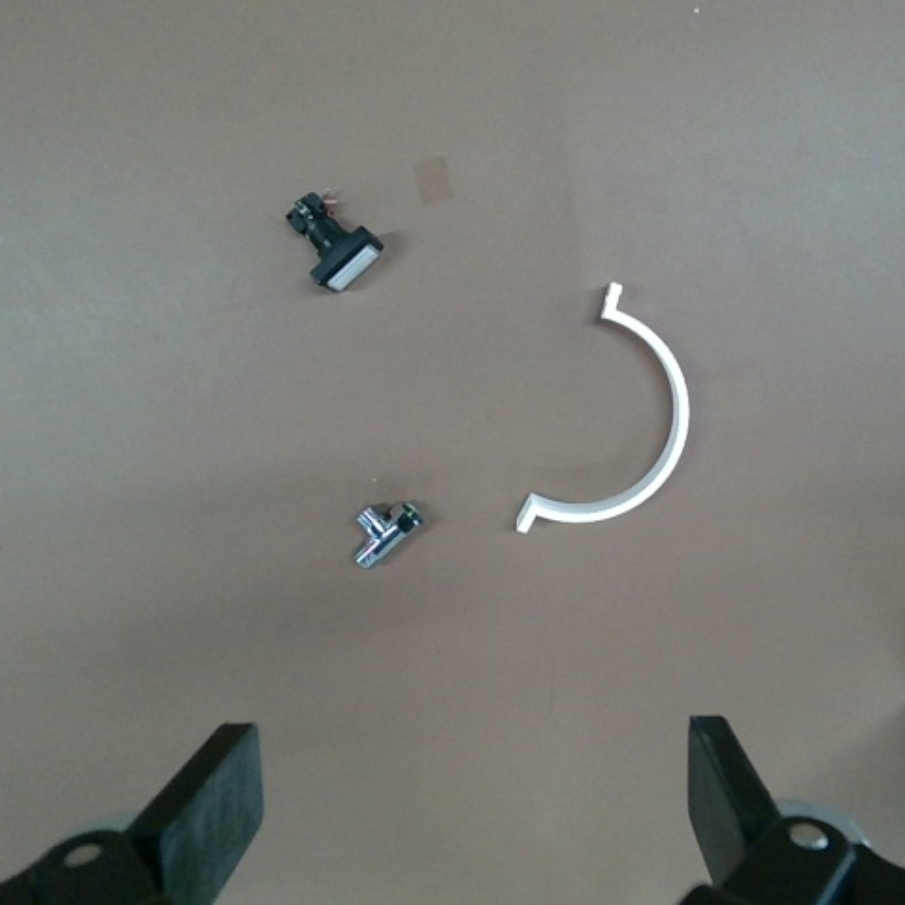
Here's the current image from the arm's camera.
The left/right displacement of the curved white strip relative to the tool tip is 2.0cm to the right.
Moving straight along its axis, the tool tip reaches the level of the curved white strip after 38.9cm.
